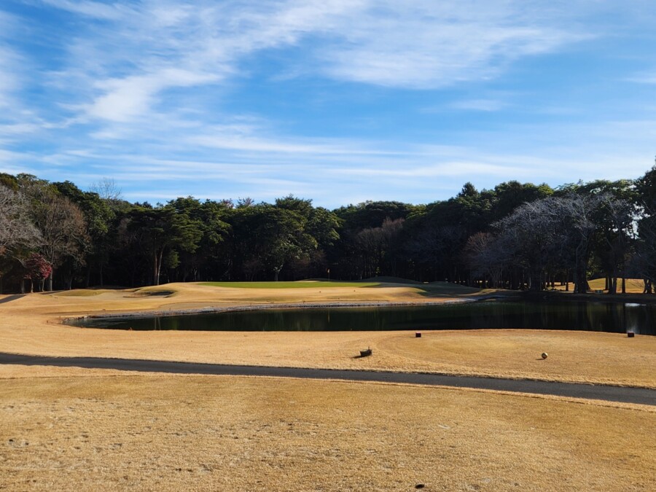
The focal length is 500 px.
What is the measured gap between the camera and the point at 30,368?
1658 centimetres

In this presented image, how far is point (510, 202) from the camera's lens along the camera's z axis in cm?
7550

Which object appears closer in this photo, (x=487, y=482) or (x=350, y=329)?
(x=487, y=482)

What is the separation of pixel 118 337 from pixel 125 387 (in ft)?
51.3

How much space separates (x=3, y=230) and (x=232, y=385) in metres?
39.7

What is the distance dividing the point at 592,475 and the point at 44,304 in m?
51.8

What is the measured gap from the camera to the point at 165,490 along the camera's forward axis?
6.64m

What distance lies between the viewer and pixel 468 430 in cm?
916

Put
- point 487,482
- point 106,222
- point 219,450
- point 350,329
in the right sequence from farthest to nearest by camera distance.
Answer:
point 106,222 > point 350,329 > point 219,450 > point 487,482

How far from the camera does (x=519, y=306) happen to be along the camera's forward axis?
49938 millimetres

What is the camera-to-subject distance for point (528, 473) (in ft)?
23.4

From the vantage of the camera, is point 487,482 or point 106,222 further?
point 106,222

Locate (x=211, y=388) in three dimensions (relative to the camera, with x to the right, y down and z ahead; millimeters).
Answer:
(-2999, 3662, 12914)

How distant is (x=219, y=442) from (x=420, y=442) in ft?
11.0

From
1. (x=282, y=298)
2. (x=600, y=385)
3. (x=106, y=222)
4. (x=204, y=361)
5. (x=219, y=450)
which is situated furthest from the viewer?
(x=106, y=222)

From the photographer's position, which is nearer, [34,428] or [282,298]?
[34,428]

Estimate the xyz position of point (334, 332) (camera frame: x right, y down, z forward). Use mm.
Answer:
(382, 5303, 31062)

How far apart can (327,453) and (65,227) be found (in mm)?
63708

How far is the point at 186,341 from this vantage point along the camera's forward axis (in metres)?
25.2

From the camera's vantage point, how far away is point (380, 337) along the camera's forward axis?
25.5 metres

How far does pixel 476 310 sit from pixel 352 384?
3457 cm

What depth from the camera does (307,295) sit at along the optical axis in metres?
60.1

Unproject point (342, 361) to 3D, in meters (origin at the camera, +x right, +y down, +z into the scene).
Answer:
(0.51, 4.16, 18.06)
